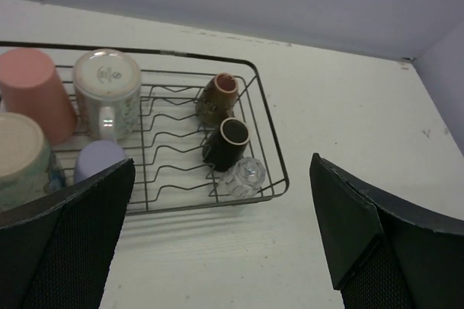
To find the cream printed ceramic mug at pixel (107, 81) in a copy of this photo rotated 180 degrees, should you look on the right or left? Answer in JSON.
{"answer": "right"}
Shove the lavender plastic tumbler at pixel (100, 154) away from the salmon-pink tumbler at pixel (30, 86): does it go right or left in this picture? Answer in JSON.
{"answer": "right"}
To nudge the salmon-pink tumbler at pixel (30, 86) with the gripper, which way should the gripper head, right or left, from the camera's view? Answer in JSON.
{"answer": "left"}
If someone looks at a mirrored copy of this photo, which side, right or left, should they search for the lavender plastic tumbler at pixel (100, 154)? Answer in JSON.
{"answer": "right"}
